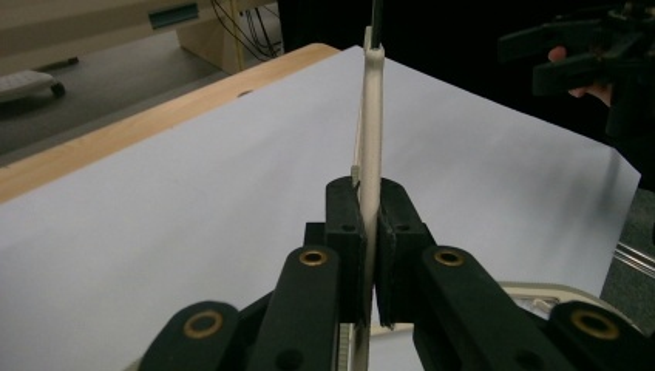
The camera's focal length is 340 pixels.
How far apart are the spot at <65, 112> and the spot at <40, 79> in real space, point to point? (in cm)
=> Approx. 17 cm
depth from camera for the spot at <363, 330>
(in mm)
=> Approx. 85 mm
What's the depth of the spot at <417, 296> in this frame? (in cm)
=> Approx. 8 cm
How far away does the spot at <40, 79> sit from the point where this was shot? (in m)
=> Approx. 1.46 m
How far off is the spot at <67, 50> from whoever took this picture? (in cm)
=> Approx. 118 cm
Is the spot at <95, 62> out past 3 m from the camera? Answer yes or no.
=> No
